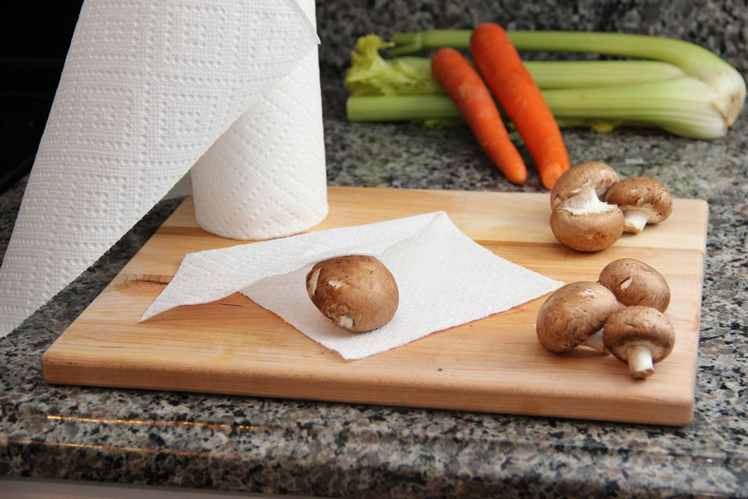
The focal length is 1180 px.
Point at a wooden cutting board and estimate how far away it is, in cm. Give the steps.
Location: (414, 366)
Endpoints: (46, 353), (696, 317)
Apparent size = sqrt((696 - 46)^2 + (353 - 317)^2) = 651 px
Real size: about 36.6 cm
Distance = focal length * real size / apparent size = 1180 * 36.6 / 651 = 66.3 cm
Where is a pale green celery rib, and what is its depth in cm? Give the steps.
Location: (580, 107)
Endpoints: (346, 107), (720, 116)
Apparent size = sqrt((720 - 346)^2 + (116 - 107)^2) = 374 px
Real size: about 31.8 cm
Distance = focal length * real size / apparent size = 1180 * 31.8 / 374 = 100.3 cm
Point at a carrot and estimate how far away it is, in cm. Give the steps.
Location: (519, 99)
Endpoints: (480, 24), (559, 175)
Apparent size = sqrt((559 - 480)^2 + (175 - 24)^2) = 170 px
Real size: about 14.2 cm
Distance = focal length * real size / apparent size = 1180 * 14.2 / 170 = 98.6 cm
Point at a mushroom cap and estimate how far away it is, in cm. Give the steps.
Location: (354, 292)
Endpoints: (307, 275), (396, 307)
Apparent size = sqrt((396 - 307)^2 + (307 - 275)^2) = 95 px
Real size: about 5.3 cm
Distance = focal length * real size / apparent size = 1180 * 5.3 / 95 = 65.8 cm
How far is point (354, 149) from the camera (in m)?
1.018
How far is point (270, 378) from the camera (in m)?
0.638
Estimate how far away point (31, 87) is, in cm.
103.4
